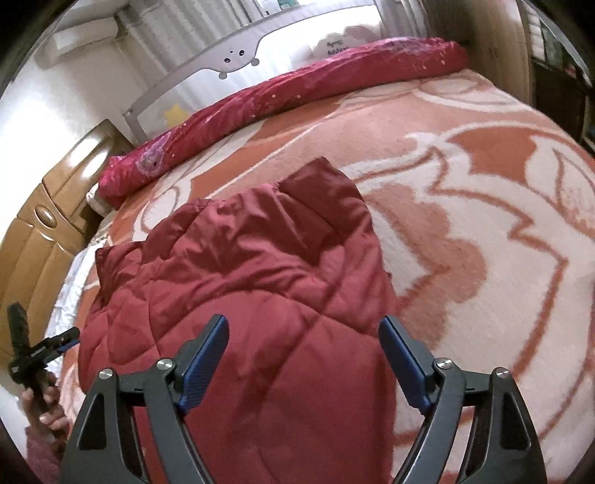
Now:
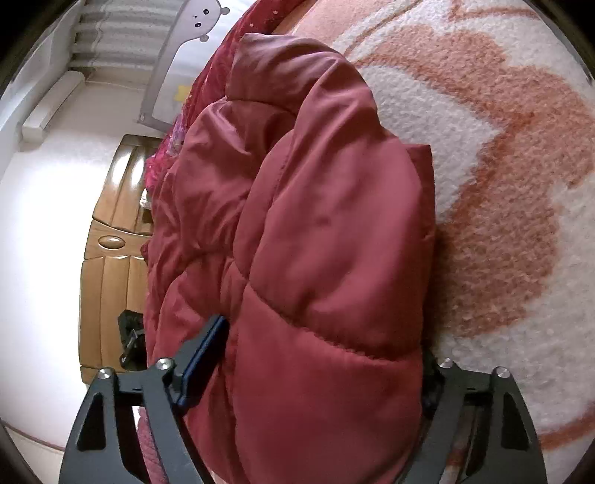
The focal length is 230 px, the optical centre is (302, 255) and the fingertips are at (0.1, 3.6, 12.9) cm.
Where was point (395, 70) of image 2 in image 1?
[381, 216]
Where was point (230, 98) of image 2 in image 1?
[293, 196]
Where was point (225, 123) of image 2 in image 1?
[282, 212]
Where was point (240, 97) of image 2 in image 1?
[303, 202]
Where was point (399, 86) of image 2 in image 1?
[380, 228]
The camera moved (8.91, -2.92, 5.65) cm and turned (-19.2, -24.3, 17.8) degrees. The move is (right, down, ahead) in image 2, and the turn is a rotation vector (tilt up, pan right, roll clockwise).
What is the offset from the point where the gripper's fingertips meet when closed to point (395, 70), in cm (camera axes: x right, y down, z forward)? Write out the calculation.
Same point in image 1: (381, 216)
Lens distortion: too large to triangulate
Estimated depth ≈ 11.3 cm
Right of the camera ≈ 6.6 cm
Down from the camera ≈ -13.1 cm
From the fingertips = (right, down, depth) - fingertips = (6.6, -13.1, 11.3) - (0.1, 3.6, 12.9) = (6.5, -16.7, -1.6) cm
Between the fingers? no
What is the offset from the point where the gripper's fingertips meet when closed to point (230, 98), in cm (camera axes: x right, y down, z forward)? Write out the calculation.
Same point in image 1: (293, 196)
Lens distortion: too large to triangulate
Estimated depth ≈ 11.6 cm
Right of the camera ≈ -4.6 cm
Down from the camera ≈ -10.0 cm
From the fingertips = (right, down, depth) - fingertips = (-4.6, -10.0, 11.6) - (0.1, 3.6, 12.9) = (-4.7, -13.6, -1.3) cm
Between the fingers? no
